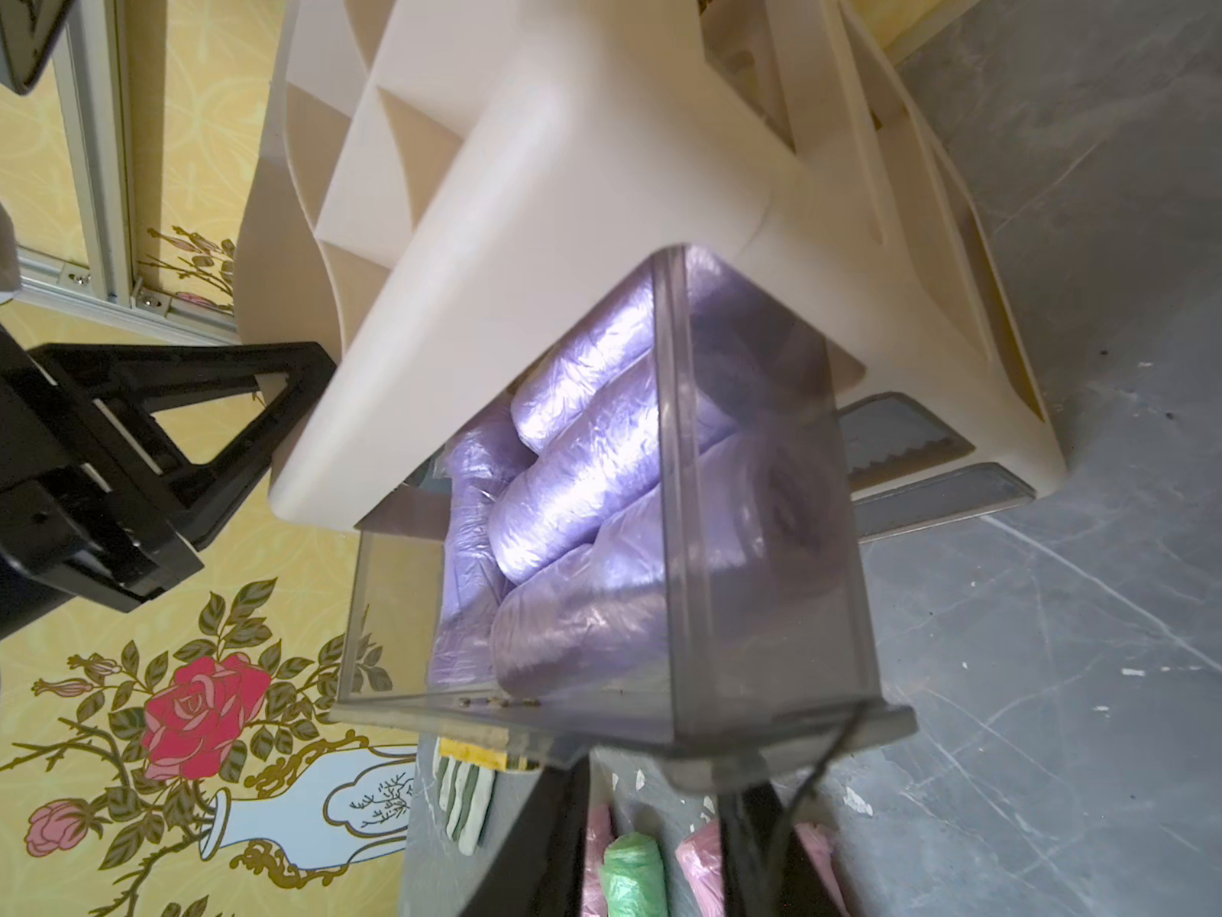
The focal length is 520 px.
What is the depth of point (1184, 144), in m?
0.22
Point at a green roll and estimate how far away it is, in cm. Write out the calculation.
Pixel: (632, 873)
Edge pixels: (601, 878), (664, 873)
Span in pixels = sqrt((664 - 601)**2 + (878 - 873)**2) = 63 px
Actual span ~ 4.0 cm
Distance from the camera = focal length * actual span / span in pixels = 520 * 4.0 / 63 = 33.0 cm
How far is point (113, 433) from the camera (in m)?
0.15
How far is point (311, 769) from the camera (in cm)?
66.1
